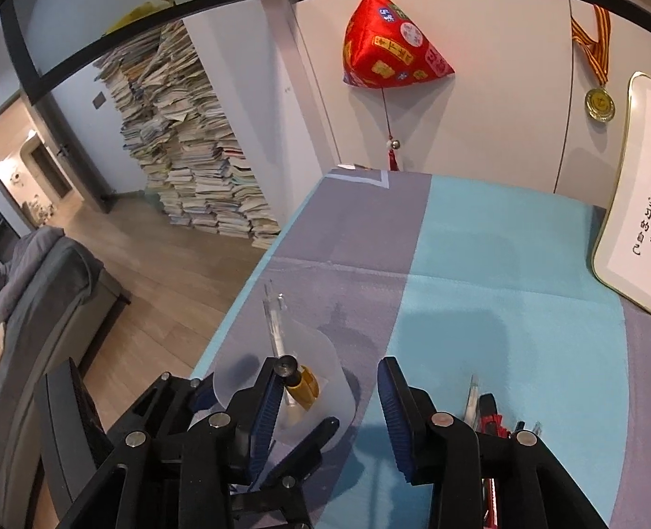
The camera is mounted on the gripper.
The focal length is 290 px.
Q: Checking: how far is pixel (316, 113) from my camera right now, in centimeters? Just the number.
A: 60.8
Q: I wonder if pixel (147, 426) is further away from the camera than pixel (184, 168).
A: Nope.
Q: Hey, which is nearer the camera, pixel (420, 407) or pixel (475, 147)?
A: pixel (420, 407)
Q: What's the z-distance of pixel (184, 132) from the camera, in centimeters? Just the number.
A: 92.1
